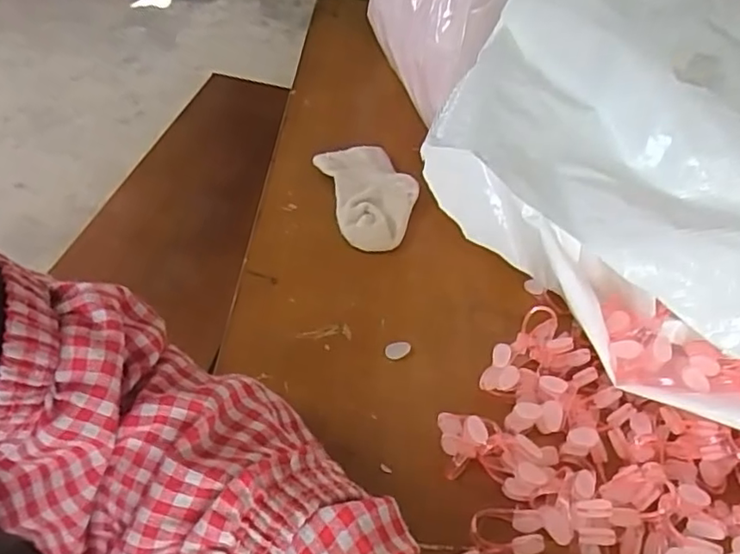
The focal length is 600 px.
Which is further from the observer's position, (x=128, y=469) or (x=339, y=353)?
(x=339, y=353)

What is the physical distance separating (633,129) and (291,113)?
1.200 ft

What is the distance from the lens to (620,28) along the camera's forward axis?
0.968 ft

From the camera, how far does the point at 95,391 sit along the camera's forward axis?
237mm

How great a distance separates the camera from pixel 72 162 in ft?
5.28

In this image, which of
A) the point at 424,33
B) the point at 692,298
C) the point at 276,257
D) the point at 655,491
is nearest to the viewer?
the point at 692,298

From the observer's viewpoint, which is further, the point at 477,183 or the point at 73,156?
the point at 73,156

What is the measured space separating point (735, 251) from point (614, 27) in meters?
0.12

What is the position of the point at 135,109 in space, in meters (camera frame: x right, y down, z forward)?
(-0.640, -0.458, 1.642)

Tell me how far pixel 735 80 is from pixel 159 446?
314 millimetres

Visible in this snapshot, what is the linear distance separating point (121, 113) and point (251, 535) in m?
1.65

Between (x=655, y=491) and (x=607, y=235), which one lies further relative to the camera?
(x=655, y=491)

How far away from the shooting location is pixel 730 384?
344 mm

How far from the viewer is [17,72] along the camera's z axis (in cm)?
173.9

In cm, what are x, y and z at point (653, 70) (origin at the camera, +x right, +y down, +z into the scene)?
(13.8, -10.0, 29.2)

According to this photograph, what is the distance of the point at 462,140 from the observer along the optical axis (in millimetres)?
278

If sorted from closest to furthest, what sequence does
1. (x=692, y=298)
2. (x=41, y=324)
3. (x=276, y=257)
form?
(x=41, y=324), (x=692, y=298), (x=276, y=257)

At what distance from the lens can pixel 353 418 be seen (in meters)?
0.35

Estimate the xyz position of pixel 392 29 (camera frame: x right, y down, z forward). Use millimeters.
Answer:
(21, -233, 565)

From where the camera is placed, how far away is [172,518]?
0.23 metres

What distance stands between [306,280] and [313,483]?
7.74 inches

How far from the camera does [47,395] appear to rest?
0.768ft

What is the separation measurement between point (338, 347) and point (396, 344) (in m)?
0.04
